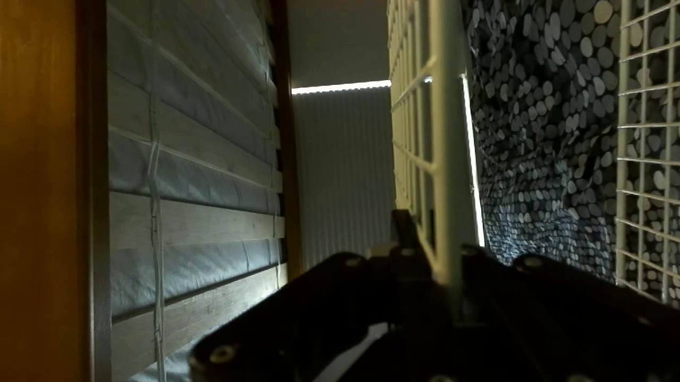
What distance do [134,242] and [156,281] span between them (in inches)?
3.08

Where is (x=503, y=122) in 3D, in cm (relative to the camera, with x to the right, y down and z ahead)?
(42.8, -18.6, 103.6)

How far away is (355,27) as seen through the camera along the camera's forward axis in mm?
1499

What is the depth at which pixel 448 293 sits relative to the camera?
0.104 meters

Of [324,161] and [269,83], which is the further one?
[324,161]

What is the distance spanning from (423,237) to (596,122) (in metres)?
0.628

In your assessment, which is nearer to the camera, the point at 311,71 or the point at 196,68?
the point at 196,68

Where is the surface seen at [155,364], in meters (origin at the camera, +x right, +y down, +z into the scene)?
(-0.259, 0.239, 0.541)

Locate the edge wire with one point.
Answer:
(447, 132)

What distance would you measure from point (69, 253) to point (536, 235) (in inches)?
34.02

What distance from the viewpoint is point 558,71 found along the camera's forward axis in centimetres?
72.7

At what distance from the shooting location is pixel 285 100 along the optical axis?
143.1 centimetres

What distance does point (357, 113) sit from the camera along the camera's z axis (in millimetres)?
1465

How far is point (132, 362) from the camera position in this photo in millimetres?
489

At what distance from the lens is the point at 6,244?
14.08 inches

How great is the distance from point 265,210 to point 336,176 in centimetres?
37.1

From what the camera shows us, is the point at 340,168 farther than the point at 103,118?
Yes

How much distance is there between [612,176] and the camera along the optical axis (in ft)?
1.917
